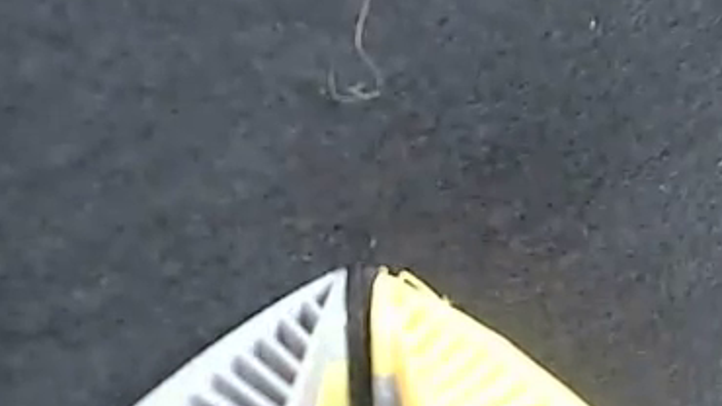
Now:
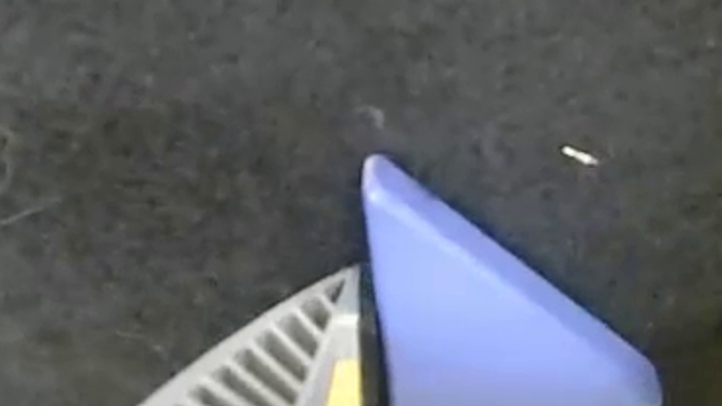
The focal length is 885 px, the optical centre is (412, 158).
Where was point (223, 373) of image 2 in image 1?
moved
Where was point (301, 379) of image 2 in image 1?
moved
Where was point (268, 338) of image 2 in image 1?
moved
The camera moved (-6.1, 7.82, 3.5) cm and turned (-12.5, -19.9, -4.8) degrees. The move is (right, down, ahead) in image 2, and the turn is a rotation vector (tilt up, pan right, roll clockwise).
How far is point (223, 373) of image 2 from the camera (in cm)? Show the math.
Match in image 1: it moved, so can't triangulate
Depth ≈ 10.0 cm
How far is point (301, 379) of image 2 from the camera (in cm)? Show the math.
Match in image 1: it moved, so can't triangulate
Depth ≈ 10.2 cm
